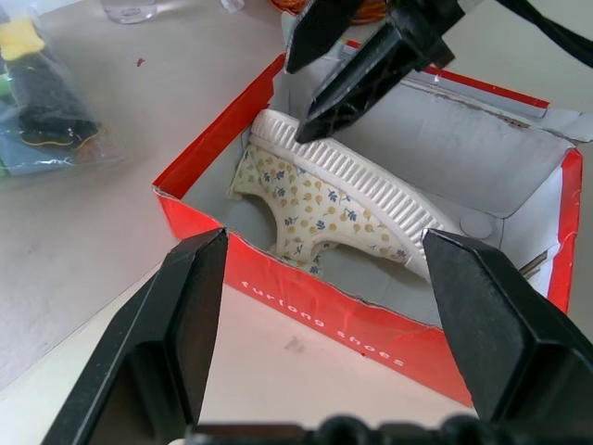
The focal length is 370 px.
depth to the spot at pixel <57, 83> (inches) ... 11.5
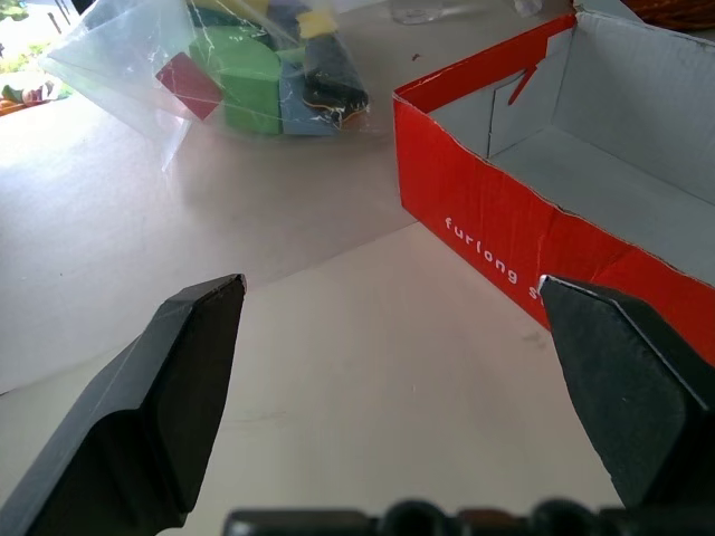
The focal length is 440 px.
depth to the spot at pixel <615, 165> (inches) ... 11.6
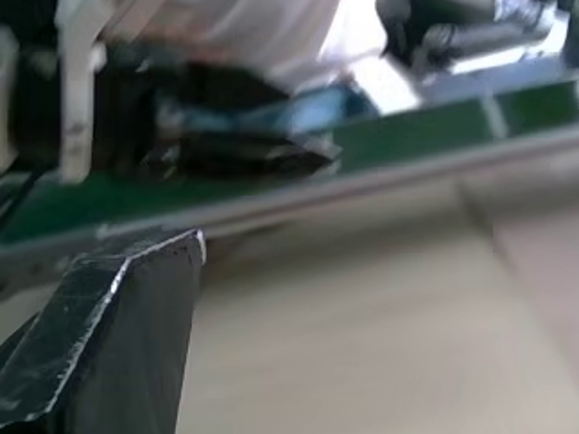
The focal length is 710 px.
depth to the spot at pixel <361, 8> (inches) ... 35.9
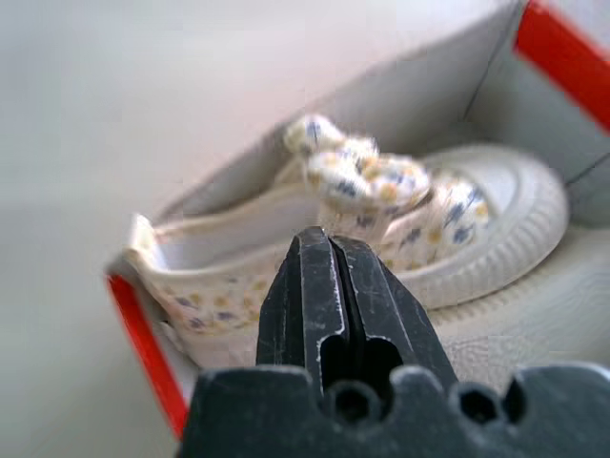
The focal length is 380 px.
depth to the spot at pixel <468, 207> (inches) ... 5.3
